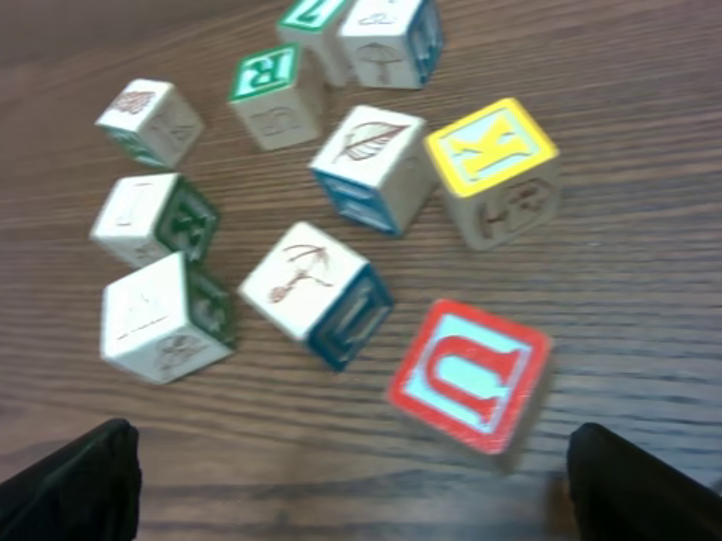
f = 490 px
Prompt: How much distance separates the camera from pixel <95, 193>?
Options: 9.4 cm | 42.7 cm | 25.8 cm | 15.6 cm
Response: 25.8 cm

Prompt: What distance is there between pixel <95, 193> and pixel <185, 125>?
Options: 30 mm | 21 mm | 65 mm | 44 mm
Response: 65 mm

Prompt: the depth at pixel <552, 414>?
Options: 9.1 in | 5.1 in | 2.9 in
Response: 5.1 in

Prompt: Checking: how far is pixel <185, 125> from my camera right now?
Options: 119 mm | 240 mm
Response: 240 mm

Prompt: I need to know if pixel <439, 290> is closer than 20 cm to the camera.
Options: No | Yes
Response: Yes

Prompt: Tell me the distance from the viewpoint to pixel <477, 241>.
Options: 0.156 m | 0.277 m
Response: 0.156 m

